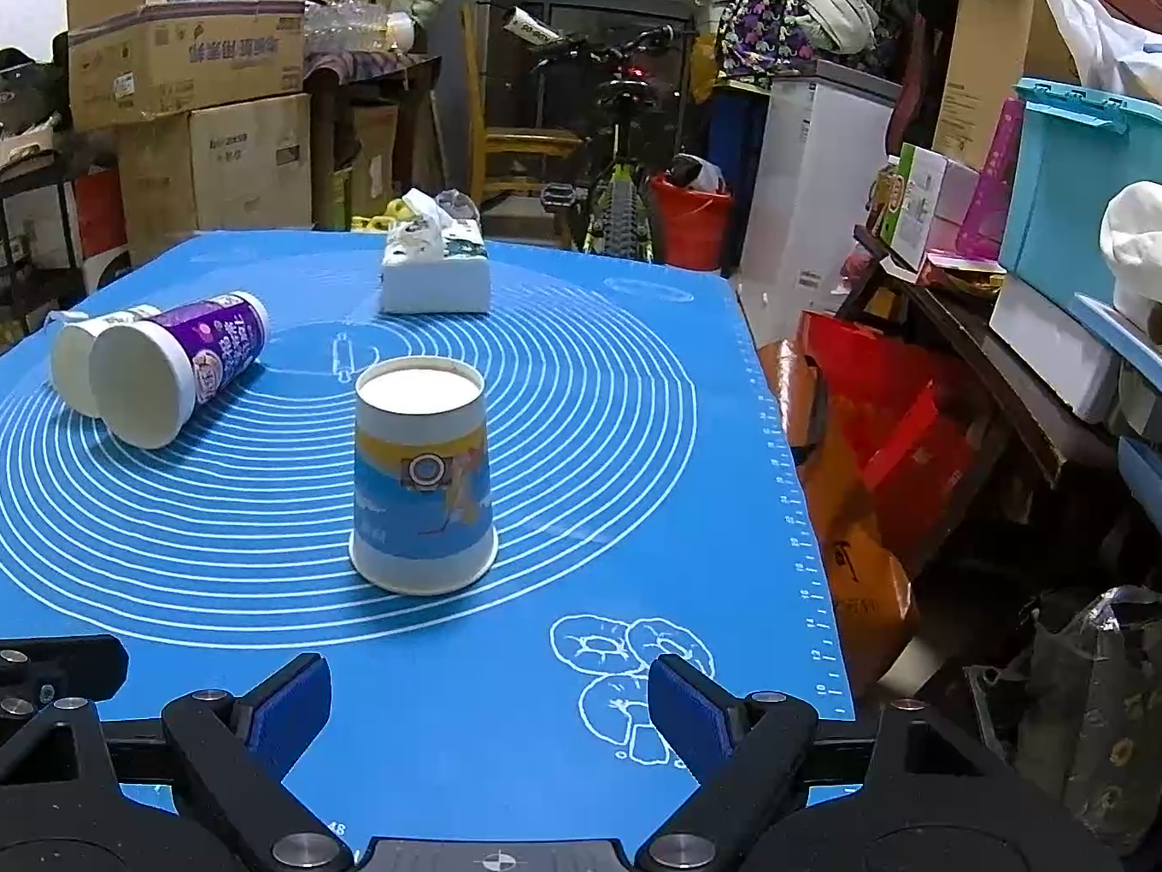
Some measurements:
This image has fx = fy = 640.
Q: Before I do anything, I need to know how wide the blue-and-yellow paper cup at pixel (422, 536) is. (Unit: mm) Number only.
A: 55
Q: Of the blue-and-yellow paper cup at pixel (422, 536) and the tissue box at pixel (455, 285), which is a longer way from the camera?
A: tissue box
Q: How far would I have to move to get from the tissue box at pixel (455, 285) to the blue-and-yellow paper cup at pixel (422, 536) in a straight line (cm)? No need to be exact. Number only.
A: 31
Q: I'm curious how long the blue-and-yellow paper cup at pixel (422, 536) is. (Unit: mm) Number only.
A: 101
